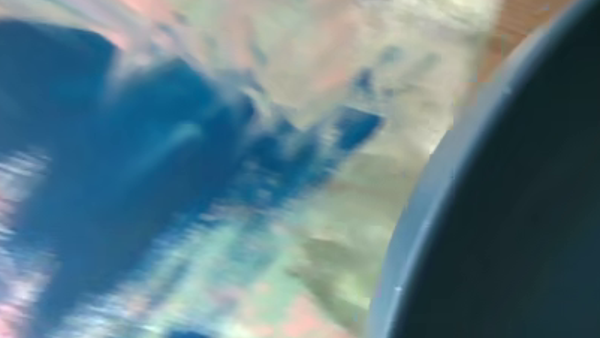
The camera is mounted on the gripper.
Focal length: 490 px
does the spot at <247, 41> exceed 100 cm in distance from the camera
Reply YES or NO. NO.
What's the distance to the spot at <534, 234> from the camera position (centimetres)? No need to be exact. 12 cm.
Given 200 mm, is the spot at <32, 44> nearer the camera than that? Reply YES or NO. NO.
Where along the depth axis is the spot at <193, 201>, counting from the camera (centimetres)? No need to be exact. 55 cm.
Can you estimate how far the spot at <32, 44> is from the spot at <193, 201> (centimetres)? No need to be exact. 20 cm.
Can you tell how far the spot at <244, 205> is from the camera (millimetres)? 562 mm.
